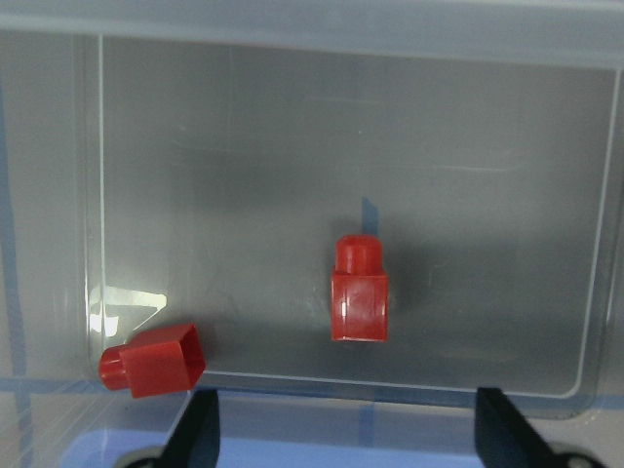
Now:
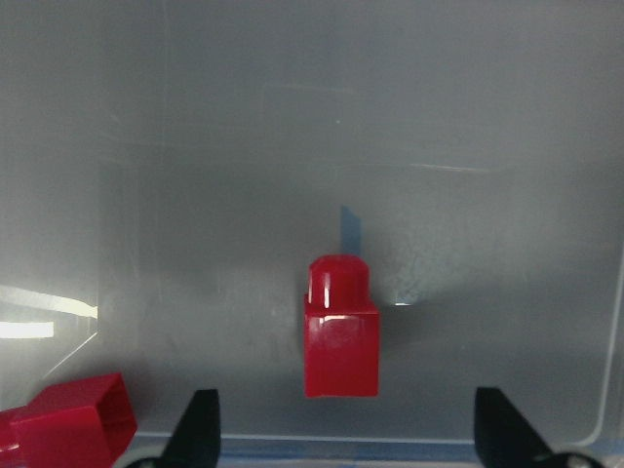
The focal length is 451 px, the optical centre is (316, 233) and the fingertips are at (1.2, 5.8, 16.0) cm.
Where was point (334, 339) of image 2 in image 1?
[353, 297]
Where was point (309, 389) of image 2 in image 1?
[335, 333]
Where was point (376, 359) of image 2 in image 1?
[386, 312]
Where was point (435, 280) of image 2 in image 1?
[436, 256]
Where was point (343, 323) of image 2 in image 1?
[361, 285]
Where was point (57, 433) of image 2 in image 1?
[152, 361]
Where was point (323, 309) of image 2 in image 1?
[346, 275]
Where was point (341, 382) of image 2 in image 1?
[359, 329]
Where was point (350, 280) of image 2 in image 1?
[367, 253]
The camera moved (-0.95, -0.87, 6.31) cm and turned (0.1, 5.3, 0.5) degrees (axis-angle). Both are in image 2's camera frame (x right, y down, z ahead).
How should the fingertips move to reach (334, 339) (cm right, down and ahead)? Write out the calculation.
In image 1: (353, 297)
Lens distortion: small
Without the rotation = (353, 297) rotated by (-0.1, -5.3, -0.5) degrees = (312, 297)
Disparity in y = 297 - 339 = -42 px
Pixels from centre = 297 - 233 = 64 px
Depth = (focal length · move down - pixels from centre · move ahead) / disparity = (451 · (-0.87) - 64 · 6.31) / (-42) = (-392.37 - 403.84) / (-42) = -796.21 / (-42) = 19.0 cm
Right of the camera = (x - centre x) · depth / focal length = (334 - 316) · 19.0 / 451 = 0.8 cm
Down from the camera = (y - centre y) · depth / focal length = (339 - 233) · 19.0 / 451 = 4.5 cm
Offset = (right, down, depth) - fingertips = (0.8, 4.5, 19.0) - (1.2, 5.8, 16.0) = (-0.4, -1.3, 3.0) cm
Between the fingers? no
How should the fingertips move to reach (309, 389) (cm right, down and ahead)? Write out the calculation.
In image 1: (335, 333)
Lens distortion: small
Without the rotation = (335, 333) rotated by (-0.1, -5.3, -0.5) degrees = (294, 334)
Disparity in y = 334 - 389 = -55 px
Pixels from centre = 334 - 233 = 101 px
Depth = (focal length · move down - pixels from centre · move ahead) / disparity = (451 · (-0.87) - 101 · 6.31) / (-55) = (-392.37 - 637.31) / (-55) = -1029.68 / (-55) = 18.7 cm
Right of the camera = (x - centre x) · depth / focal length = (309 - 316) · 18.7 / 451 = -0.3 cm
Down from the camera = (y - centre y) · depth / focal length = (389 - 233) · 18.7 / 451 = 6.5 cm
Offset = (right, down, depth) - fingertips = (-0.3, 6.5, 18.7) - (1.2, 5.8, 16.0) = (-1.5, 0.7, 2.7) cm
Between the fingers? no
